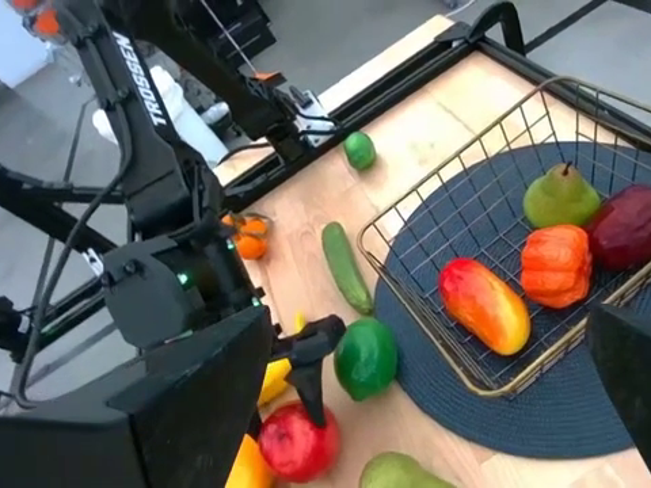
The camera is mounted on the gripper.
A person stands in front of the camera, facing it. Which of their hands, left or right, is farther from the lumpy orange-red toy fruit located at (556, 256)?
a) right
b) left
a)
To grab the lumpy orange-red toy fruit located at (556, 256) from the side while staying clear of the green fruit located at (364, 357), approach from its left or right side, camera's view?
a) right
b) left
a)
